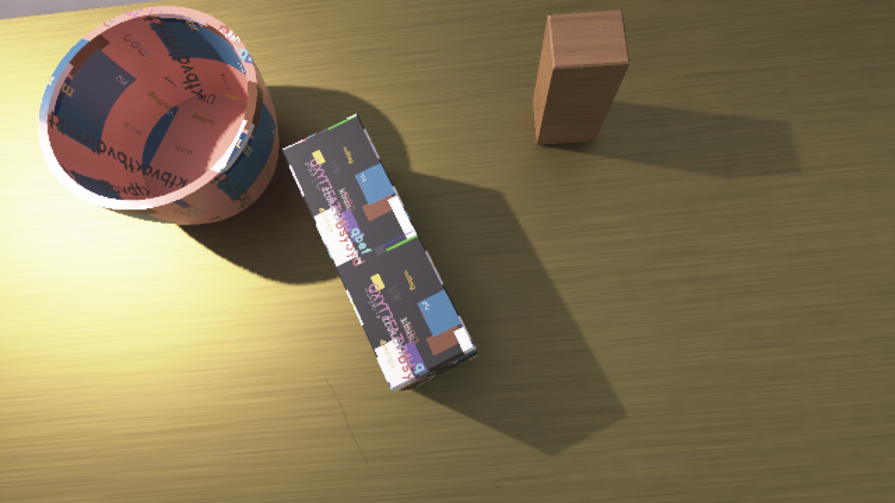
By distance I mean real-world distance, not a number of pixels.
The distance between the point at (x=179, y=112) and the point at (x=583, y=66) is 227mm.
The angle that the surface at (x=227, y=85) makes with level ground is 71°.
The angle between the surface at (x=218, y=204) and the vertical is 10°.
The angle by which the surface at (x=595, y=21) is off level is 0°.
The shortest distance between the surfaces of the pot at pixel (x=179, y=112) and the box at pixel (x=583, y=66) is 131mm.
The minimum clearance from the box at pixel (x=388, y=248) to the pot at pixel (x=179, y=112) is 17mm.
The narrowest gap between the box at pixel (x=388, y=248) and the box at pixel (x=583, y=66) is 80mm.
